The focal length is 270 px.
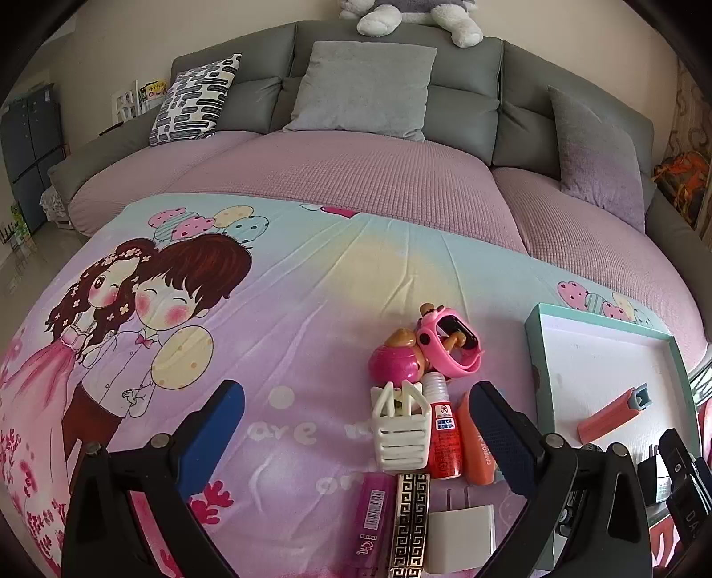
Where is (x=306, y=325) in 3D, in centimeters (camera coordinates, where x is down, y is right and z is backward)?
(1.6, -4.0, -22.5)

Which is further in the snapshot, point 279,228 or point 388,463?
point 279,228

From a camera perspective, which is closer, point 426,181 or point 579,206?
point 426,181

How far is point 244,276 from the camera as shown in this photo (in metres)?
0.258

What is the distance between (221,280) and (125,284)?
137 mm

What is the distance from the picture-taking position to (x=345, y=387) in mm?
193

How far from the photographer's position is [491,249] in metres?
0.317

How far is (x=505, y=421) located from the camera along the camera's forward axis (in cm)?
7.8

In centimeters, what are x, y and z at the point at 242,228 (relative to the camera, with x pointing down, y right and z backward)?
(-9.8, -14.1, -31.3)

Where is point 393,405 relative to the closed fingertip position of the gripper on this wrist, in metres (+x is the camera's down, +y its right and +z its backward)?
(0.019, 0.021, -0.010)

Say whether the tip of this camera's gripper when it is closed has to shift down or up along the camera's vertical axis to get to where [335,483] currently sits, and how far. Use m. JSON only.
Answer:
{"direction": "down", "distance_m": 0.078}

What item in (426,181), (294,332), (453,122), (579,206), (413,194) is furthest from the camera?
(453,122)

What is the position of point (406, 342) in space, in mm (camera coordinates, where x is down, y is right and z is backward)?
(24, 34, -180)

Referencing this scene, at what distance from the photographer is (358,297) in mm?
248

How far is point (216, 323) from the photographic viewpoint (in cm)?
22.2

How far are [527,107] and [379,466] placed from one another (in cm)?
106.1

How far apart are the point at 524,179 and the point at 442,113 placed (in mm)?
320

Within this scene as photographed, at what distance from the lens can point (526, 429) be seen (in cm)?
7.1

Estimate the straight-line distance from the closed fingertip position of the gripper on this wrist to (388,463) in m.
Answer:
0.063

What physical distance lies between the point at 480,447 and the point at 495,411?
0.282 feet

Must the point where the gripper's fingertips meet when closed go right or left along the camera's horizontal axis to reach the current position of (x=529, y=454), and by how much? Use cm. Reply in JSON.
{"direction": "right", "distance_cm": 5.3}

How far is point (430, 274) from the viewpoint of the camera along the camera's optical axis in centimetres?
27.3

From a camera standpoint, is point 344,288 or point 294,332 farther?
point 344,288

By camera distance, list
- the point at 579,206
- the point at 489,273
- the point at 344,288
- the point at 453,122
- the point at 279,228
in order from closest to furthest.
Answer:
the point at 344,288 < the point at 489,273 < the point at 279,228 < the point at 579,206 < the point at 453,122

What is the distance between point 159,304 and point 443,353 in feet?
0.874

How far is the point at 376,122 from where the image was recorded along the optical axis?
0.618m

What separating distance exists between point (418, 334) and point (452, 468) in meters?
0.093
